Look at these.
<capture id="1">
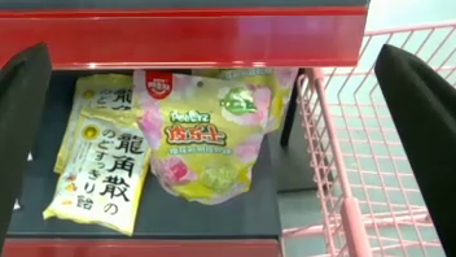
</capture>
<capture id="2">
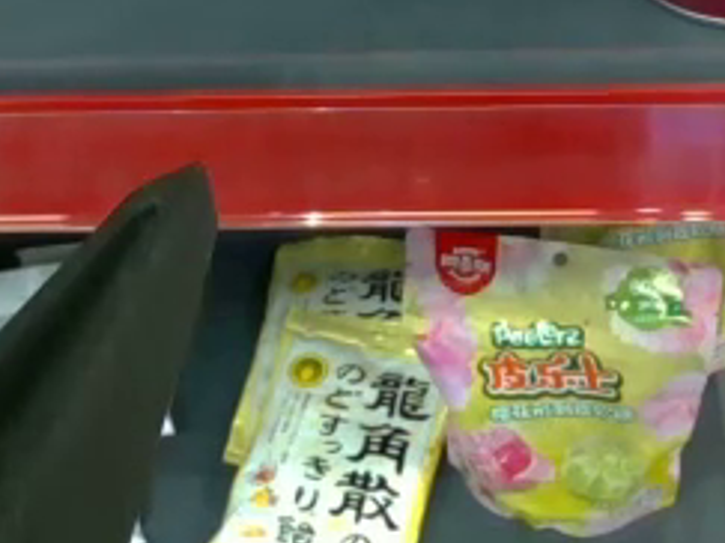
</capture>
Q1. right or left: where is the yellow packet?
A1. right

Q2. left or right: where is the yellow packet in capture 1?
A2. left

